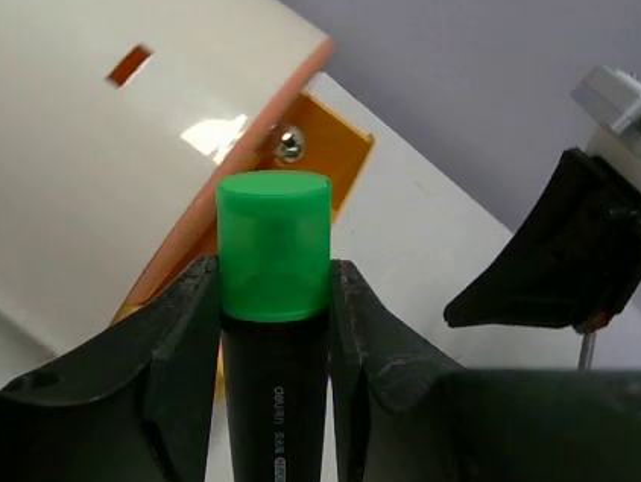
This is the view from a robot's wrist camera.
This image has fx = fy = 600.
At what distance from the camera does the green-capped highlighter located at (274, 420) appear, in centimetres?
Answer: Roughly 14.0 centimetres.
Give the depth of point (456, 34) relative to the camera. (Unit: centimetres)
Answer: Maybe 69.8 centimetres.
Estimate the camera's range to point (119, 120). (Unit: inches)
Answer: 9.5 inches.
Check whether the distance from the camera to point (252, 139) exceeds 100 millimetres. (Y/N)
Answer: Y.
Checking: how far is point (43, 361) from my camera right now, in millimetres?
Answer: Roughly 398 millimetres.
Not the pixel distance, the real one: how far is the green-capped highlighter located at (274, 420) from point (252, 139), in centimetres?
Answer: It comes to 14.5 centimetres.
